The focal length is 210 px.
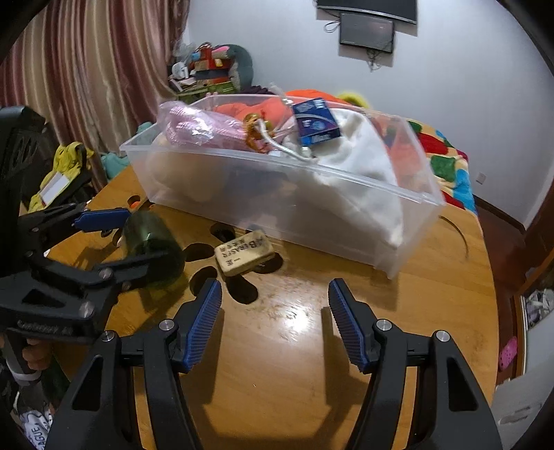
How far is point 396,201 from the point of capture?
0.325ft

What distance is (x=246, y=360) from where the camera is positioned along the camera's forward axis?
0.361 ft

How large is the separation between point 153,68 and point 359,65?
1674 mm

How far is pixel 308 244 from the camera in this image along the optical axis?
0.529ft

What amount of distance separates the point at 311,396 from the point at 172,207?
20.1 centimetres

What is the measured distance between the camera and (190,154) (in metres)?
0.132

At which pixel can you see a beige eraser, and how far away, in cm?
(244, 252), 15.1 cm

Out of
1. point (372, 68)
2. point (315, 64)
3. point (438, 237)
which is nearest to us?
point (438, 237)

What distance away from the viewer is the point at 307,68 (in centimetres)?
133.8

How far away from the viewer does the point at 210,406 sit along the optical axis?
0.291 ft

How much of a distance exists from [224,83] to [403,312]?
6.196ft

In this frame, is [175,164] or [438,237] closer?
[175,164]

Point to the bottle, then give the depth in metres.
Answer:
[152,242], 0.114 metres

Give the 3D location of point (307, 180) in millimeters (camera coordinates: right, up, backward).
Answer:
(19, 27, -115)

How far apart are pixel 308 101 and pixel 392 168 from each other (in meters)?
0.080

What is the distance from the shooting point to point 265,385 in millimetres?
99

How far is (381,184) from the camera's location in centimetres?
9.7

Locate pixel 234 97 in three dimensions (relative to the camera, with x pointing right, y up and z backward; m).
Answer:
(-0.051, 0.175, -0.240)

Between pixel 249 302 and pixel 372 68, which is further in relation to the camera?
pixel 372 68
